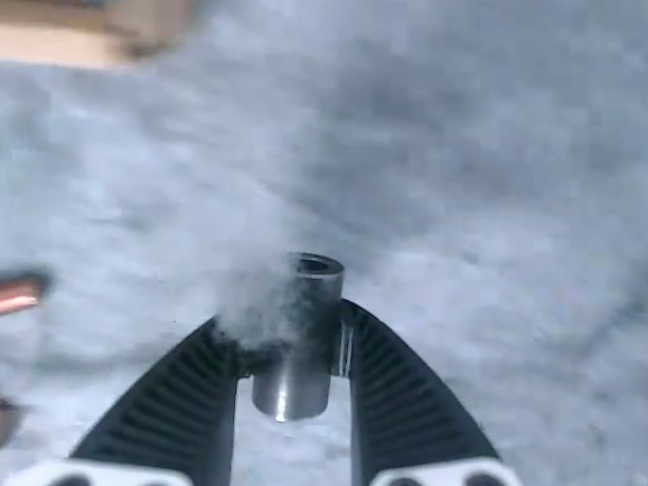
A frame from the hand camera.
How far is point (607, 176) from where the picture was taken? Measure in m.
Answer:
Depth: 0.127 m.
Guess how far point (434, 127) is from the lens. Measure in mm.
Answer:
That's 125 mm.
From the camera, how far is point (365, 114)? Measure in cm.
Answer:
It's about 12.5 cm away.
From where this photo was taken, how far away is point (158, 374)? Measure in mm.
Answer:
Point (158, 374) sits about 98 mm away.
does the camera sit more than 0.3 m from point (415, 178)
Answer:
no
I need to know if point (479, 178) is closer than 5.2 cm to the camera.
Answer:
no
